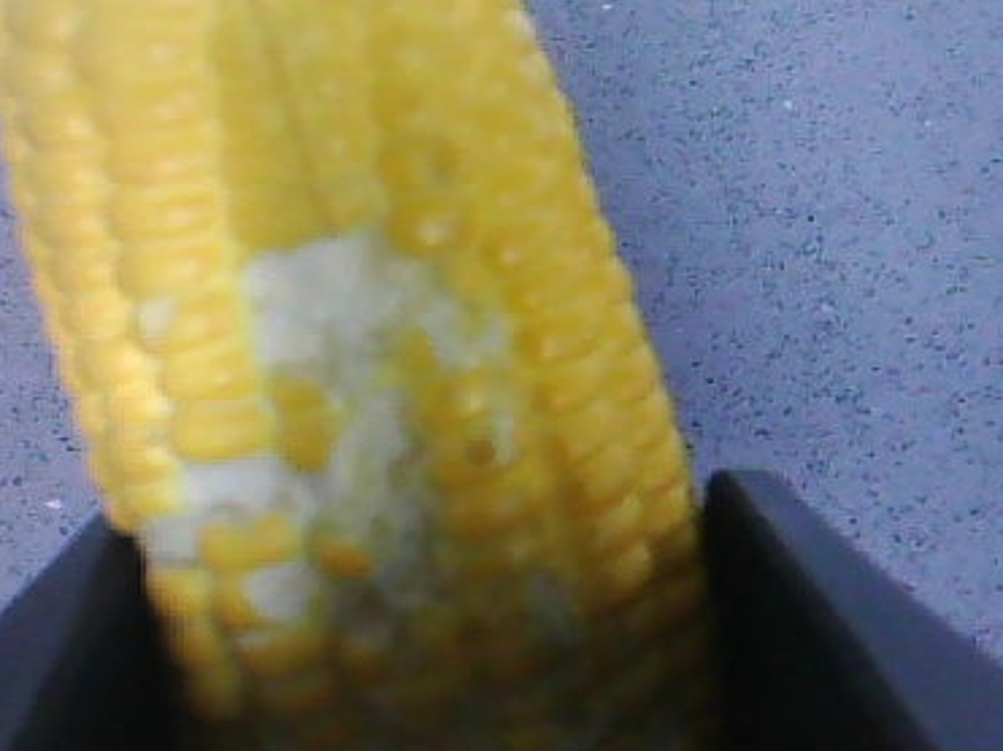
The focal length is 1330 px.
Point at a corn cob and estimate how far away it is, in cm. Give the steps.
Position in the image: (352, 352)
Opposite edges: (64, 374), (598, 218)
Size in pixels = √((598 - 64)² + (374 - 218)²) = 556 px
True size ≈ 4.2 cm
Depth = focal length · true size / size in pixels = 1330 · 4.2 / 556 = 10.0 cm
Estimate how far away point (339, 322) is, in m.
0.093
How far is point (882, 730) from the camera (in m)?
0.082
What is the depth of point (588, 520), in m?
0.099
